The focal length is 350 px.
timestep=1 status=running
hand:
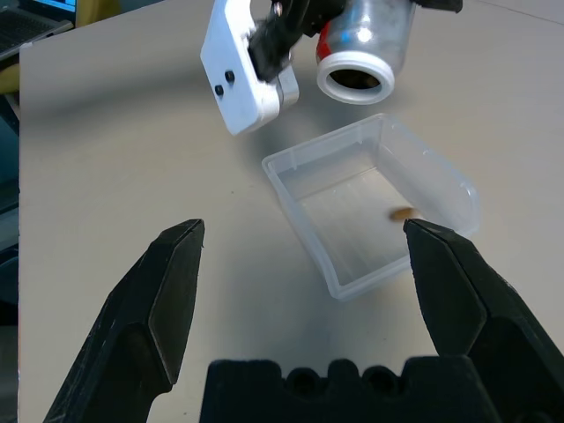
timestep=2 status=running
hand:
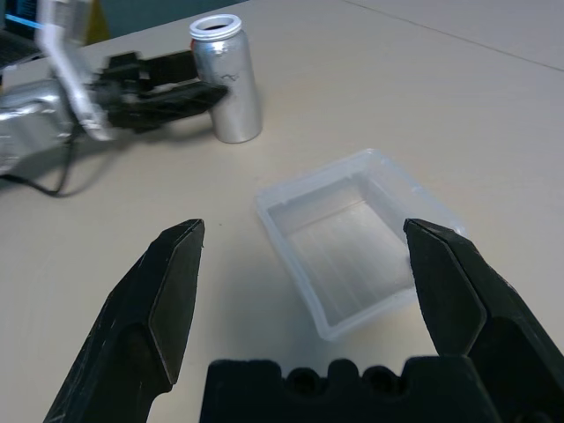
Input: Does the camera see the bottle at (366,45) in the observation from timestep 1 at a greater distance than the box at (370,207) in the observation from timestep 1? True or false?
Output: false
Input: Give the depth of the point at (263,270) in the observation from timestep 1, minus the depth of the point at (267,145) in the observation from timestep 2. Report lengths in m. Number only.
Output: -0.132
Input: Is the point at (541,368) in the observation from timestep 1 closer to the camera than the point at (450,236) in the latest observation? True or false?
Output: true
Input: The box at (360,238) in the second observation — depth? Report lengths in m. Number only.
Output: 0.265
